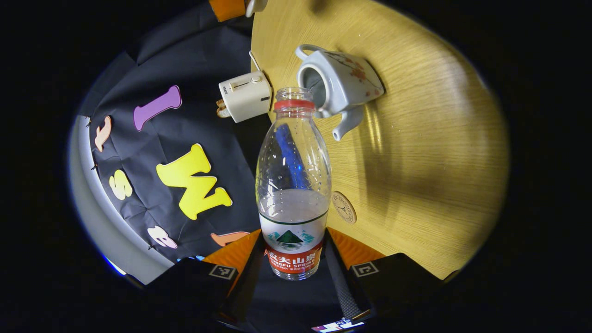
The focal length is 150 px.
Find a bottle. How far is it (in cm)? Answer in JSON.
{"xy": [292, 178], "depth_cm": 8.9}
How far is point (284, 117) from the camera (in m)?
0.09
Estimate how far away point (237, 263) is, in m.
0.07
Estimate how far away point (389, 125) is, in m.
0.14
